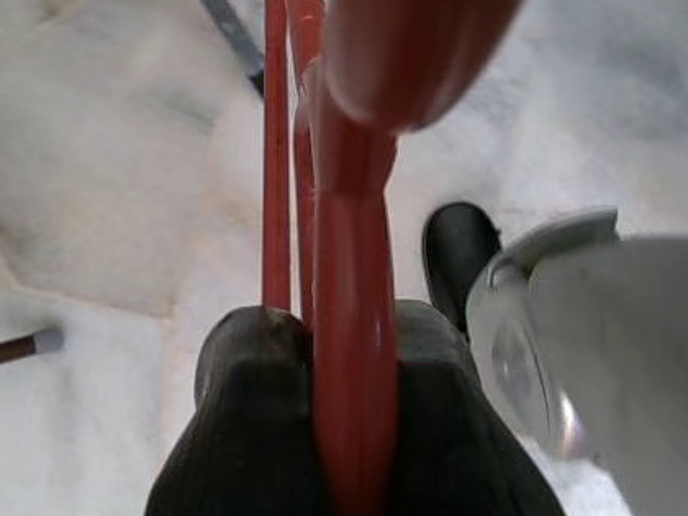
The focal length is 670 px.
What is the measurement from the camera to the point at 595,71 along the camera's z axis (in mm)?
616

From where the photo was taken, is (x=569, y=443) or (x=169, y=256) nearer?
(x=569, y=443)

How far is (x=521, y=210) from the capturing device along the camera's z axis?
62.5 cm

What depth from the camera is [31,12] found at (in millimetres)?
639

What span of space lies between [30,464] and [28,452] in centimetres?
1.3

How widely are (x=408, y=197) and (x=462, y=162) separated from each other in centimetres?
5.8

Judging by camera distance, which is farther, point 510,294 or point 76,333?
point 76,333

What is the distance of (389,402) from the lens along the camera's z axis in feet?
0.206

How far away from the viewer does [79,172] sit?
0.642 meters

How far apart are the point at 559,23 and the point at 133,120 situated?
40.3 cm

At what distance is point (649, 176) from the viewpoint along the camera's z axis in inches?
24.31

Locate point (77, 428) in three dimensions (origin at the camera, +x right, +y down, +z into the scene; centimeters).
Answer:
(-27.7, 17.7, 65.6)

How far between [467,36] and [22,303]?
683 millimetres

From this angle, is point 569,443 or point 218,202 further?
point 218,202

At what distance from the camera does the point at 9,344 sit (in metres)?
0.611

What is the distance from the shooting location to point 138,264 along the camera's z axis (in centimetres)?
64.3

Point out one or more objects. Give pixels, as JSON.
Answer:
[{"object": "red hanger", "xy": [318, 230]}]

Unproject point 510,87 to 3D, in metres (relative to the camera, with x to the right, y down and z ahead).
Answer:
(0.149, -0.153, 0.619)
